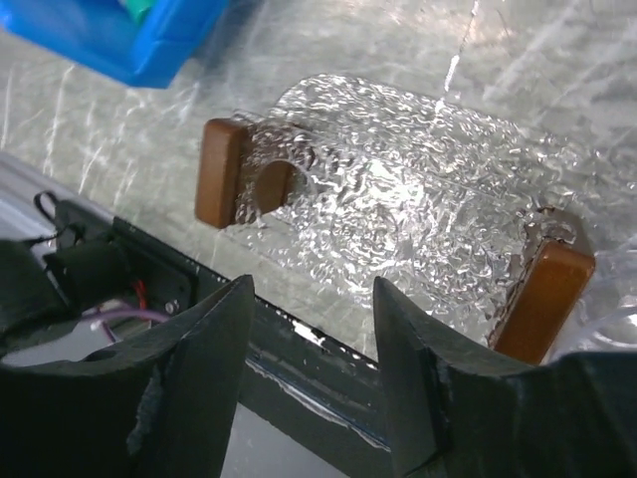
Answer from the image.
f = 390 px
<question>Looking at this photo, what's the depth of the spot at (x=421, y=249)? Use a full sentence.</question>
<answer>The estimated depth of the spot at (x=421, y=249) from the camera is 255 mm.</answer>
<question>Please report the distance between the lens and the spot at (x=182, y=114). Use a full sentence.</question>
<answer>Measured from the camera, the spot at (x=182, y=114) is 318 mm away.</answer>
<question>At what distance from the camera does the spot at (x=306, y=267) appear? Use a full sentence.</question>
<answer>The estimated depth of the spot at (x=306, y=267) from the camera is 303 mm.</answer>
